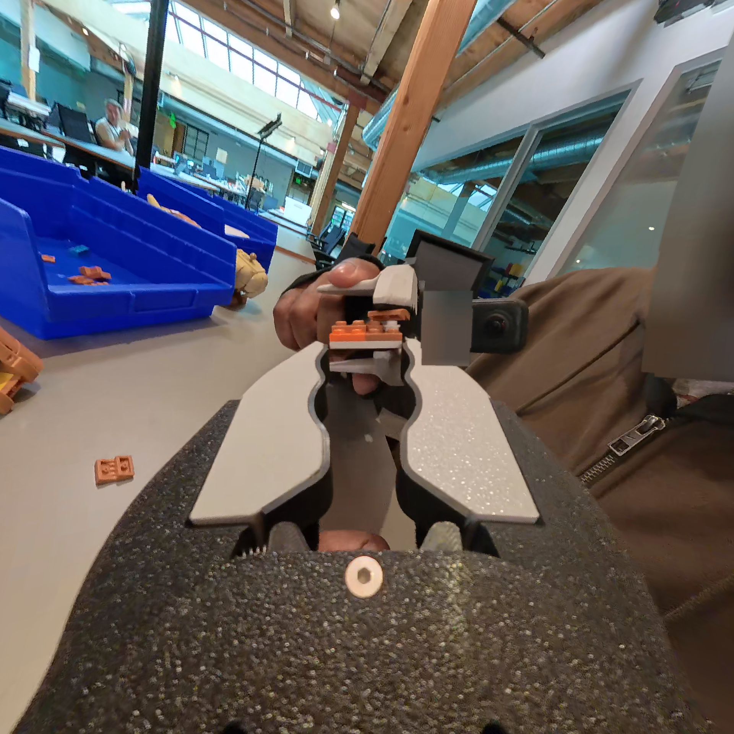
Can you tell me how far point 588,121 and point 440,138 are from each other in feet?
8.826

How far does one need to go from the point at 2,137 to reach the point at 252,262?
10.525ft

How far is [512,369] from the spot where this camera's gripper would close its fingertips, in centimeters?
24.4

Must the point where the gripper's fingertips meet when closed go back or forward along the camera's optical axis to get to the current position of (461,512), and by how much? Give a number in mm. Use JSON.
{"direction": "back", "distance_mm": 81}

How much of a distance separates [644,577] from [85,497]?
11.97 inches

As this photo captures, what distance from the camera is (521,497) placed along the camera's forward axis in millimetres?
66

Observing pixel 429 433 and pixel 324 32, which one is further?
pixel 324 32

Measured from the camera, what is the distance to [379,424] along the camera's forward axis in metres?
0.350

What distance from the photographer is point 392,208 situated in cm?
167.6

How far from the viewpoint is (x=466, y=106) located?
398.9 cm

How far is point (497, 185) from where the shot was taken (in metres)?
3.589

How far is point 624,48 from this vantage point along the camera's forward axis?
2009mm

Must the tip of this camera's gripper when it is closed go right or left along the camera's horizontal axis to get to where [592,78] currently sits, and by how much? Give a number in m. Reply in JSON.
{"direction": "right", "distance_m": 1.613}

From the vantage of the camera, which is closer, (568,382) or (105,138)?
(568,382)

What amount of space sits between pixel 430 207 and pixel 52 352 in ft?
17.590

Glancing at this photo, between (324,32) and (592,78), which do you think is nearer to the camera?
(592,78)

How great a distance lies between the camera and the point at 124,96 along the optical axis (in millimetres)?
4998

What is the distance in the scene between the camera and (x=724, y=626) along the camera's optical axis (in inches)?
5.53

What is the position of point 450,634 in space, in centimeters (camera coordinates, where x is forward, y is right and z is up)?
(4.4, 1.2, -3.8)

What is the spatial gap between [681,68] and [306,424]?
2806mm

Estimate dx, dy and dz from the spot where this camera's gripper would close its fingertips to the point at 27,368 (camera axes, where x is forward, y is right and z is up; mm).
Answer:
(56, -220, -10)

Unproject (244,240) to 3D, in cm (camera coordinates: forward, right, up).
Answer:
(79.3, -31.7, 32.5)

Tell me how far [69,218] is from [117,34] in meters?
6.993

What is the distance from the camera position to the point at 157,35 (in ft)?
3.575

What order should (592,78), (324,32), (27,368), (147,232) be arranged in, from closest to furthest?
(27,368), (147,232), (592,78), (324,32)

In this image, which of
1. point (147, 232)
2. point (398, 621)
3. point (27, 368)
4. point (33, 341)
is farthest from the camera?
point (147, 232)

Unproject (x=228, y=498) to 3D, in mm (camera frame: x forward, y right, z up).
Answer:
(66, -30, -28)
